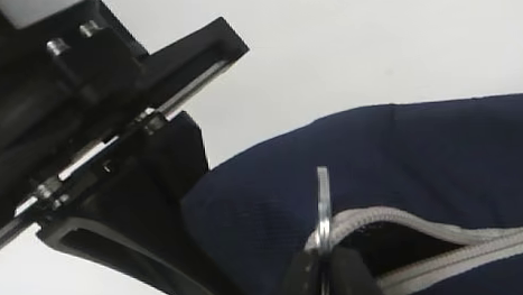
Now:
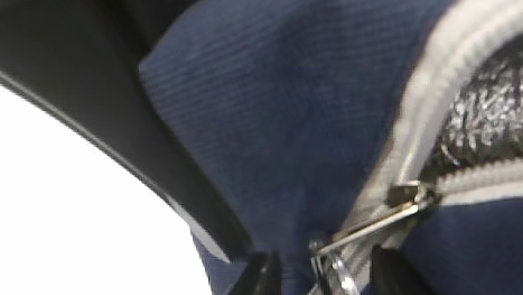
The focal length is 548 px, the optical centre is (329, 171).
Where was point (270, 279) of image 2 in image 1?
on the gripper
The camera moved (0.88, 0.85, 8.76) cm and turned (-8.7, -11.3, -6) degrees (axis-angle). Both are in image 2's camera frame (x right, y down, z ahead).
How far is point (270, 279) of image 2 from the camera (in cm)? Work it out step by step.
In image 1: it moves with the camera, so can't triangulate
Estimated depth ≈ 10.2 cm
